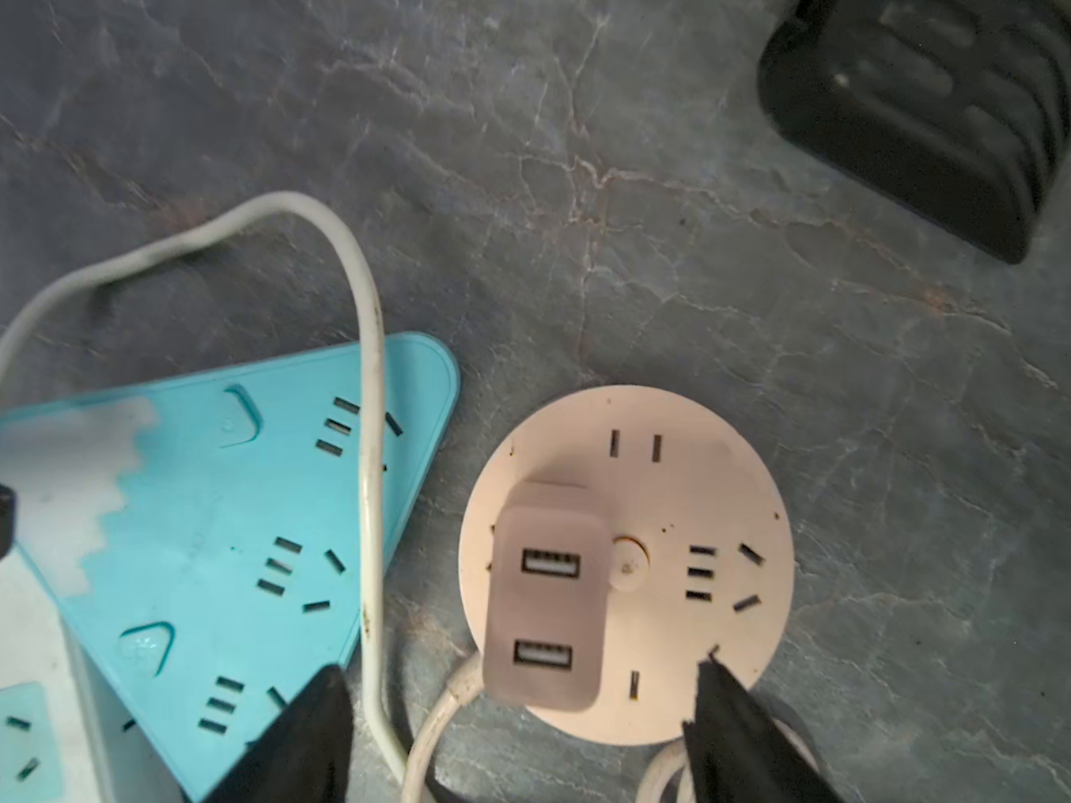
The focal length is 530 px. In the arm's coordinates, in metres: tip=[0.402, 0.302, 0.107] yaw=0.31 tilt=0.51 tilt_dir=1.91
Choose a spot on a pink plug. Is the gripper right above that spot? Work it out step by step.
Pink plug: at (543, 600)
Where the gripper would land: (516, 660)
Offset right in the picture ≈ 0.006 m
Offset up in the picture ≈ 0.012 m
Picture right, in the arm's axes = (cos(yaw), sin(yaw)) = (cos(0.31), sin(0.31)) = (0.952, 0.305)
Picture up, in the arm's axes = (-sin(yaw), cos(yaw)) = (-0.305, 0.952)
Move = offset right × picture right + offset up × picture up = 0.006 × (0.952, 0.305) + 0.012 × (-0.305, 0.952) = (0.002, 0.013) m
Goal = tip + move = (0.402, 0.302) + (0.002, 0.013) = (0.404, 0.315) m
Distance to move = √(0.002² + 0.013²) = 0.013 m
Lined up (within 0.02 m)? 0.013 < 0.02, so yes
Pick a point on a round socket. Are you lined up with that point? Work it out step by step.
Round socket: at (682, 478)
Where the gripper would land: (516, 660)
Offset right in the picture ≈ 0.049 m
Offset up in the picture ≈ 0.033 m
Picture right, in the arm's axes = (cos(yaw), sin(yaw)) = (cos(0.31), sin(0.31)) = (0.952, 0.305)
Picture up, in the arm's axes = (-sin(yaw), cos(yaw)) = (-0.305, 0.952)
Move = offset right × picture right + offset up × picture up = 0.049 × (0.952, 0.305) + 0.033 × (-0.305, 0.952) = (0.037, 0.046) m
Goal = tip + move = (0.402, 0.302) + (0.037, 0.046) = (0.439, 0.348) m
Distance to move = √(0.037² + 0.046²) = 0.059 m
Lined up (within 0.02 m)? 0.059 ≥ 0.02, so no
